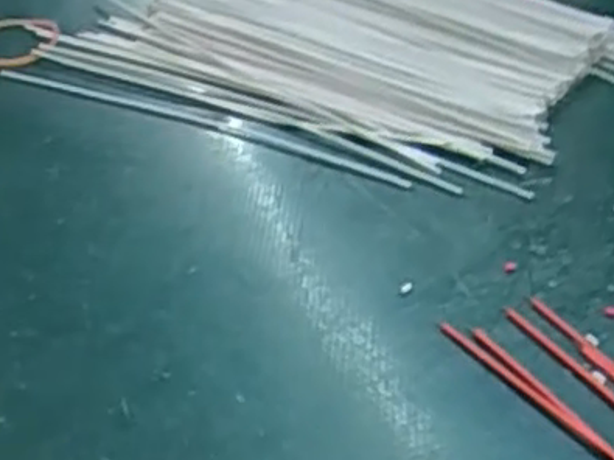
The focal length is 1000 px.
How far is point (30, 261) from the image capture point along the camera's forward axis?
0.825ft

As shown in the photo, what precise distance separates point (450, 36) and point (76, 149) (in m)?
0.117

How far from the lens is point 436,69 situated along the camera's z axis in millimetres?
294

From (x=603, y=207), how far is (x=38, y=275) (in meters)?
0.143

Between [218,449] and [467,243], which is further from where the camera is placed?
[467,243]

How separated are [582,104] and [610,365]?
0.095 metres

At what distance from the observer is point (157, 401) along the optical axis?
0.218 metres

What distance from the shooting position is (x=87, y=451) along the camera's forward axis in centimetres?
20.9

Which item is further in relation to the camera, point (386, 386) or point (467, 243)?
point (467, 243)

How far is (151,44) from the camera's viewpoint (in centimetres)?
31.9

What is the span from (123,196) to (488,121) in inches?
4.02

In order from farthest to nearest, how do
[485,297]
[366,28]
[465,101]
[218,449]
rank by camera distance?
[366,28] > [465,101] > [485,297] > [218,449]

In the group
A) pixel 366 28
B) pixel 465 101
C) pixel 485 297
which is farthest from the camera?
pixel 366 28

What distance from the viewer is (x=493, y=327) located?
22.8 centimetres

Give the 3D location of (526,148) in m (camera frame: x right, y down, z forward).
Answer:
(0.059, -0.022, 0.269)

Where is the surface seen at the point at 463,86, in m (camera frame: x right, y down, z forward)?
(0.045, -0.042, 0.288)

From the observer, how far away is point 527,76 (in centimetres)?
28.7

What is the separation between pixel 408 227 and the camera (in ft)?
0.827

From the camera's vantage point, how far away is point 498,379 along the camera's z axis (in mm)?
218

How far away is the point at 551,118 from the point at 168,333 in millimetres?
122

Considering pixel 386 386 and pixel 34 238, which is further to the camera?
pixel 34 238

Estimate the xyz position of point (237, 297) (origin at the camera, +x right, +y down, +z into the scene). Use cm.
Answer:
(-1.7, 1.6, 23.6)

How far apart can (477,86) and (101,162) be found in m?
0.109
